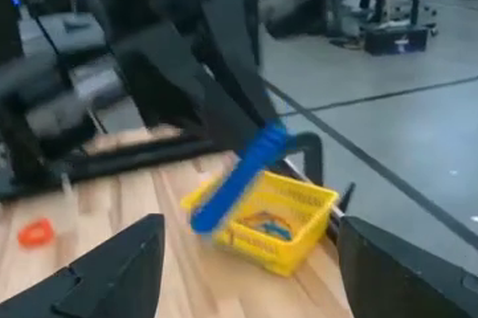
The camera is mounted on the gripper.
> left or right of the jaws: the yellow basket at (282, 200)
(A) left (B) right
(B)
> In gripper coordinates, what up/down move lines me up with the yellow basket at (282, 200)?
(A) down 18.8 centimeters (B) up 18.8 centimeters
(A)
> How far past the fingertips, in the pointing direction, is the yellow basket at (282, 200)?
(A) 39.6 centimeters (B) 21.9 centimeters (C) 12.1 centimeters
(A)
